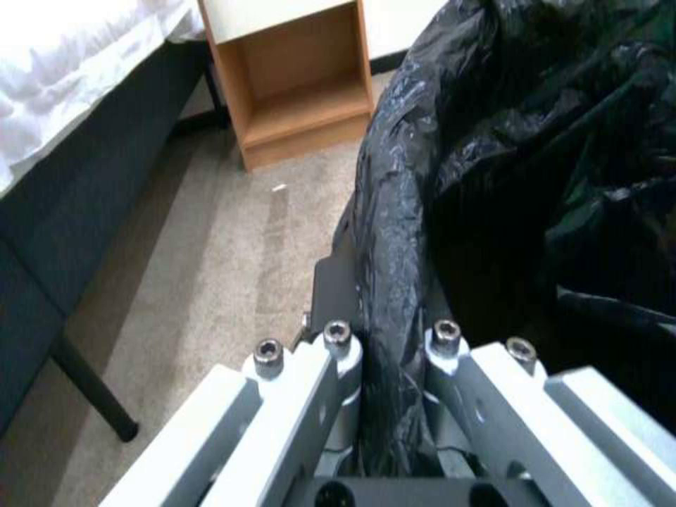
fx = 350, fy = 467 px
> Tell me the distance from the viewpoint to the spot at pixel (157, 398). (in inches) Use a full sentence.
The z-distance from the camera to the spot at pixel (157, 398) is 22.9 inches.
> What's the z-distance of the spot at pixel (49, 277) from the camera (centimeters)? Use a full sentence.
Measured from the camera, the spot at pixel (49, 277) is 42.1 centimeters away.
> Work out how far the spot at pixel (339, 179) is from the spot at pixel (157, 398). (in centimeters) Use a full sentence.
The actual distance between the spot at pixel (339, 179) and the spot at pixel (157, 398) is close to 56.0 centimeters.
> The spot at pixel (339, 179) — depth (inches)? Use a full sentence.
From the viewpoint of this photo, the spot at pixel (339, 179) is 35.7 inches away.
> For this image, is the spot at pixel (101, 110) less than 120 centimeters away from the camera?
yes
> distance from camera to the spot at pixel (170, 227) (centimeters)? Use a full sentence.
Seen from the camera, the spot at pixel (170, 227) lies at a depth of 92.8 centimeters.
